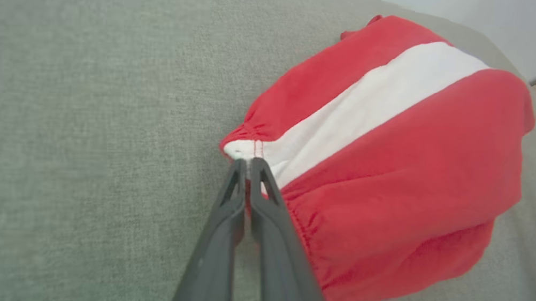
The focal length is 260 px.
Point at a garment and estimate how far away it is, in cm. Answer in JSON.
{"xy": [385, 129], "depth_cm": 13.9}
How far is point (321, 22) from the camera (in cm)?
25.9
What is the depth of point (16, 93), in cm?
12.6
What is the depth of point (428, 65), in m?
0.170
